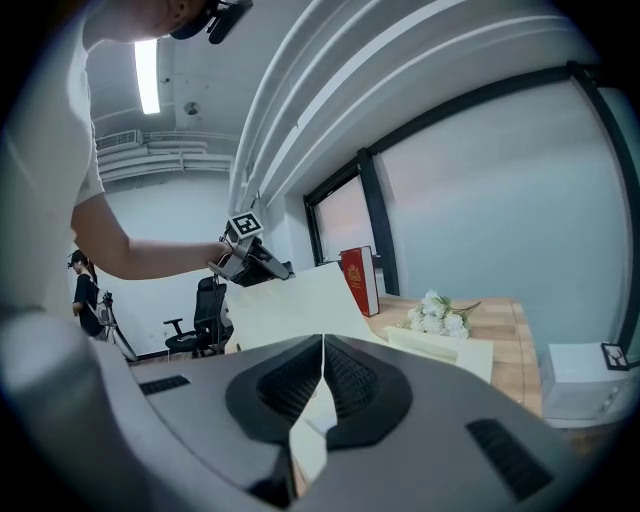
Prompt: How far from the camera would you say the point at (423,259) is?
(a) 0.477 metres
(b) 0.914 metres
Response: (b) 0.914 metres

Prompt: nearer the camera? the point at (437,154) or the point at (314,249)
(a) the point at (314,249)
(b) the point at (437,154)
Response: (b) the point at (437,154)

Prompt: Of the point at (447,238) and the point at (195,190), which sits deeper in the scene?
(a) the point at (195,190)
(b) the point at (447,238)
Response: (a) the point at (195,190)

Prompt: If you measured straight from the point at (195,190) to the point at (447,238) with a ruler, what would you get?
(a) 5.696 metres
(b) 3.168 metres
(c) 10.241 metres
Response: (b) 3.168 metres

